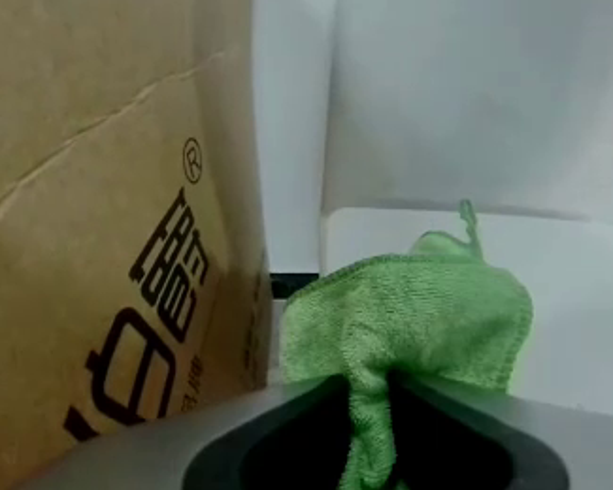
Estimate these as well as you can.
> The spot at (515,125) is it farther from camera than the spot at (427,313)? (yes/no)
Yes.
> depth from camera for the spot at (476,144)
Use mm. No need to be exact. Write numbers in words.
Two hundred three millimetres.
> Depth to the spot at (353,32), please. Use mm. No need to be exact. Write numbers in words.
One hundred sixty millimetres.
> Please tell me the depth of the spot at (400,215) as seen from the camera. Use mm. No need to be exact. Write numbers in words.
Two hundred one millimetres.
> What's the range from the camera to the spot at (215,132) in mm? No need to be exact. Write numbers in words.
Two hundred forty-six millimetres.
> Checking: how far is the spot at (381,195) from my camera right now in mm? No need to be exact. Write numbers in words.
Two hundred forty-five millimetres.
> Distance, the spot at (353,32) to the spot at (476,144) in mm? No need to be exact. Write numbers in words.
One hundred thirty-four millimetres.
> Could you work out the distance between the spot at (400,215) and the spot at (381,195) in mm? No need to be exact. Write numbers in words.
Fifty millimetres.
